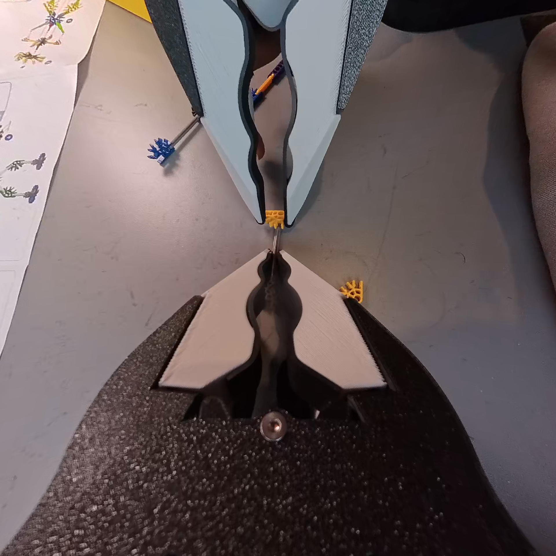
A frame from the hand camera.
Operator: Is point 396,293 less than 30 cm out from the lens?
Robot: yes
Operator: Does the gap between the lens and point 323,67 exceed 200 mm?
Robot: no
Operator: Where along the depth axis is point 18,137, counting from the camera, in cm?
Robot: around 19.9 cm
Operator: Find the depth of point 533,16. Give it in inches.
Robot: around 7.7 in
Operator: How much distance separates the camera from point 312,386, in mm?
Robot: around 70 mm
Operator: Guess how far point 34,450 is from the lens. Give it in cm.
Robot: around 13.3 cm
